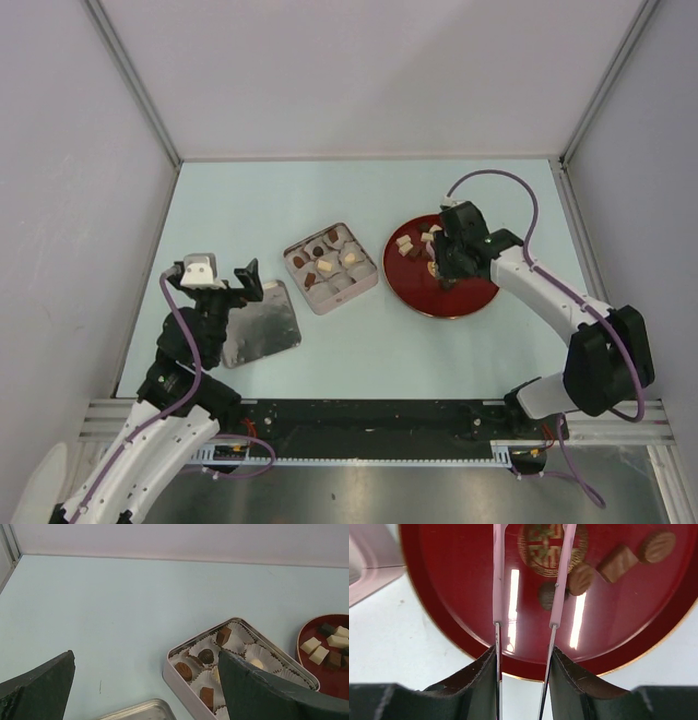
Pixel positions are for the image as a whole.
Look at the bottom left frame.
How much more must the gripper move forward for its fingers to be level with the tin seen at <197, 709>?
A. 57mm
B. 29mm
A. 57mm

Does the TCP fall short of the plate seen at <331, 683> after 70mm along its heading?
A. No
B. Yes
B. Yes

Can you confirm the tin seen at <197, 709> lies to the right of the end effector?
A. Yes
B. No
A. Yes

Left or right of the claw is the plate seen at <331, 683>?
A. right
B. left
A. right

